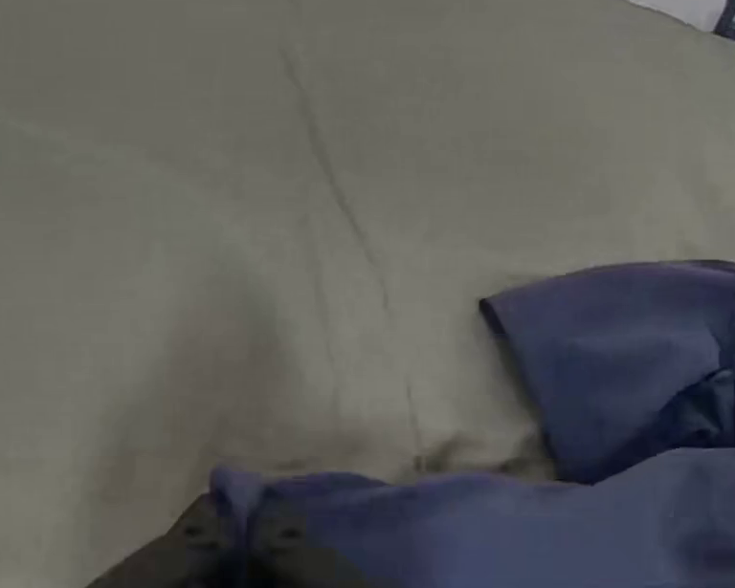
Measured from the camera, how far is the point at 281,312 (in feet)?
0.822

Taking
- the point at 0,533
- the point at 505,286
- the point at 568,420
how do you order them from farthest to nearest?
1. the point at 505,286
2. the point at 568,420
3. the point at 0,533

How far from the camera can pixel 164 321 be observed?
232 millimetres

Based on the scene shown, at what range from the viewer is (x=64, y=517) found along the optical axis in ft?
0.565

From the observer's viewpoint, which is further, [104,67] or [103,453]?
[104,67]

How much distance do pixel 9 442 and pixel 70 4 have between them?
0.426m

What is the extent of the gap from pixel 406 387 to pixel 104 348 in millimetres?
136

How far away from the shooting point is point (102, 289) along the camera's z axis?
233mm

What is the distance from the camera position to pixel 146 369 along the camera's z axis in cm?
21.7

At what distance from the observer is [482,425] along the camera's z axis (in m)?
0.242

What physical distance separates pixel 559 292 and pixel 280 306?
13.8 cm

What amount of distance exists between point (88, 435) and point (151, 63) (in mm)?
289

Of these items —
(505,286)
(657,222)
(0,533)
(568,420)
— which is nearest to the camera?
(0,533)

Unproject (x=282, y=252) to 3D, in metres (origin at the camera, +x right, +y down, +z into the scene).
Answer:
(-0.043, -0.021, 0.272)

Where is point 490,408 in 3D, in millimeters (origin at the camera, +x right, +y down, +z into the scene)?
(58, 53, 248)

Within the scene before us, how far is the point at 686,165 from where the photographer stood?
45.0 cm

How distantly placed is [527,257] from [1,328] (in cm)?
28.4

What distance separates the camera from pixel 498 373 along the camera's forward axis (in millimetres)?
260

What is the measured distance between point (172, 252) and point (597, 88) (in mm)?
457

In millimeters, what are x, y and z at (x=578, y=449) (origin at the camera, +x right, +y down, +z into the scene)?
(95, 68, 227)

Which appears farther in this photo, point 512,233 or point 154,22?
point 154,22

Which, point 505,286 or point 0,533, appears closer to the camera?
point 0,533

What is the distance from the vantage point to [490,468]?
23.0 cm
